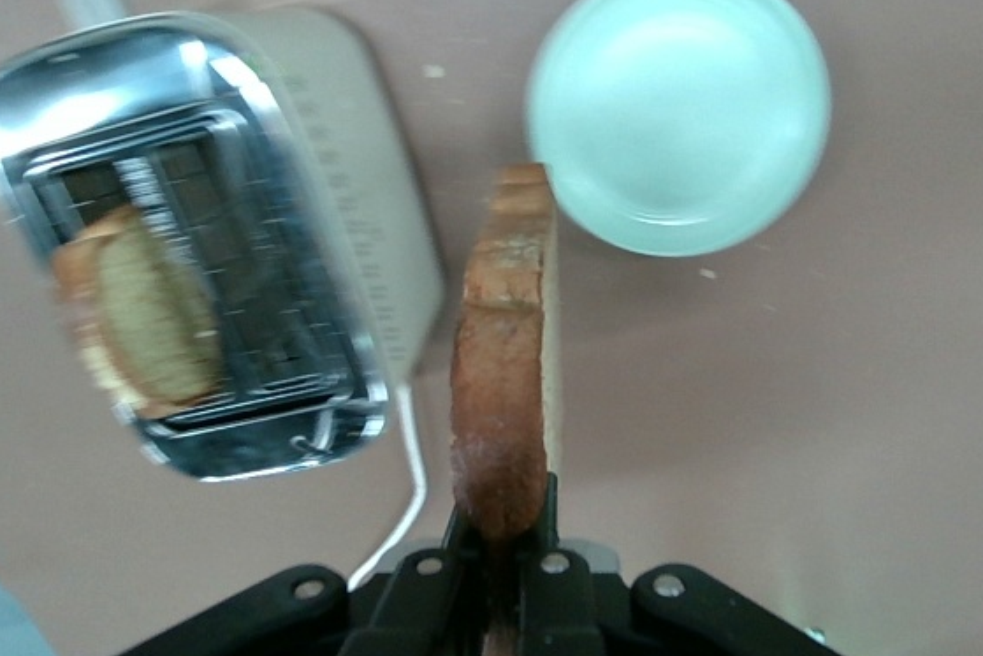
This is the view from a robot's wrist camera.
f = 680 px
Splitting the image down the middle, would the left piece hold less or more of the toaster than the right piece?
more
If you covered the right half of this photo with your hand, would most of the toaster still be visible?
yes
